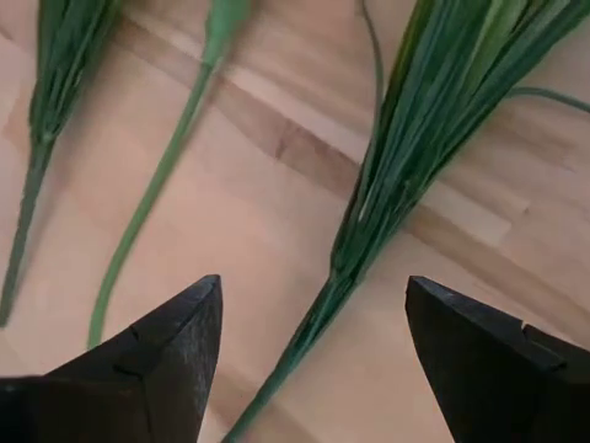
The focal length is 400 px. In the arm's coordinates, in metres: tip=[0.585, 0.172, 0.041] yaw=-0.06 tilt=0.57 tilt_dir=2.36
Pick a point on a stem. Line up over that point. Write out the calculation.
Stem: pixel (175, 147)
Where the gripper would land: (347, 279)
Offset right in the picture ≈ -0.080 m
Offset up in the picture ≈ 0.052 m
Picture right, in the arm's axes = (cos(yaw), sin(yaw)) = (cos(-0.06), sin(-0.06)) = (0.998, -0.060)
Picture up, in the arm's axes = (-sin(yaw), cos(yaw)) = (0.060, 0.998)
Move = offset right * picture right + offset up * picture up = -0.080 * (0.998, -0.060) + 0.052 * (0.060, 0.998) = (-0.077, 0.057) m
New position = tip + move = (0.585, 0.172) + (-0.077, 0.057) = (0.508, 0.229) m
Length of the move = sqrt((-0.077)^2 + 0.057^2) = 0.096 m
Lined up before the move (within 0.02 m)? 0.096 >= 0.02, so no
